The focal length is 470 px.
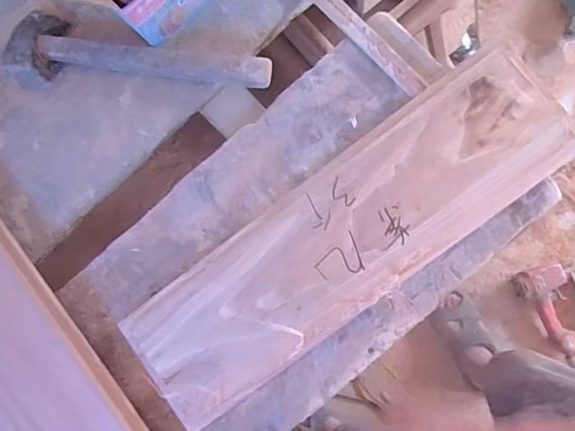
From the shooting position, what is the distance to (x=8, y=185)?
0.606 metres

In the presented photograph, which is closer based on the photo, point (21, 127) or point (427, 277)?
point (427, 277)

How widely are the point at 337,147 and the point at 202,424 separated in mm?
353

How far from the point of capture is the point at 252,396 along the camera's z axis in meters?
0.540

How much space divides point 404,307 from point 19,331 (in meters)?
0.444

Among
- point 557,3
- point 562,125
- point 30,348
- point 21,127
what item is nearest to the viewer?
point 562,125

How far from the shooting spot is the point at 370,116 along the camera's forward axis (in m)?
0.545

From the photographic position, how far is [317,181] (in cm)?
52.1

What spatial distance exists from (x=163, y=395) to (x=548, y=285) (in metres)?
0.961

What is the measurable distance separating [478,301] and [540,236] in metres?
0.223

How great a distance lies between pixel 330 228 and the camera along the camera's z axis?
514 mm

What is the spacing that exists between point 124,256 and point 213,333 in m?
0.154

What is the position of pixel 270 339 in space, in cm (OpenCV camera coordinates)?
(-1.8, 13.7, 51.8)

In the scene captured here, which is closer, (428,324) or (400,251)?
(400,251)

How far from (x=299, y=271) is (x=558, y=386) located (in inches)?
14.54

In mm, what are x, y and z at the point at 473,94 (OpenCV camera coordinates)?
(201, -130, 503)

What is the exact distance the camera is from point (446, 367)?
1.194 m

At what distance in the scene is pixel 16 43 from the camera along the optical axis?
0.567 meters

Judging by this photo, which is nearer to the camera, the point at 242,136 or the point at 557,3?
the point at 242,136

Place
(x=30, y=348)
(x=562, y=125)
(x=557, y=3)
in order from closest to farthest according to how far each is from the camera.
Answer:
1. (x=562, y=125)
2. (x=30, y=348)
3. (x=557, y=3)

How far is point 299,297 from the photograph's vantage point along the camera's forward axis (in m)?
0.519

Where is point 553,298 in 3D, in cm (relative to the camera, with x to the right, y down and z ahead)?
(63.6, 20.0, 111.4)

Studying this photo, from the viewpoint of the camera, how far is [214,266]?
21.37 inches
